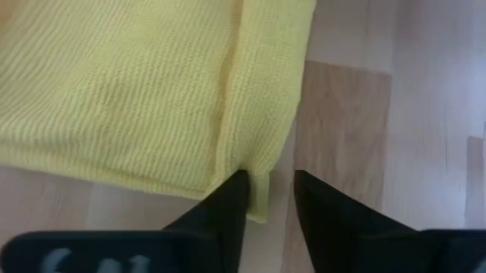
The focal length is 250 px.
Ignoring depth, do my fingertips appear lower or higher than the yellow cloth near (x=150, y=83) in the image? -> lower
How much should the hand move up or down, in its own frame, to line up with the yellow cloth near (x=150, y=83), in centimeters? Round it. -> 4 cm up
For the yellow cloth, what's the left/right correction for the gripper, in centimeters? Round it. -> 5 cm left
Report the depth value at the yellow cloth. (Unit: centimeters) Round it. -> ~10 cm
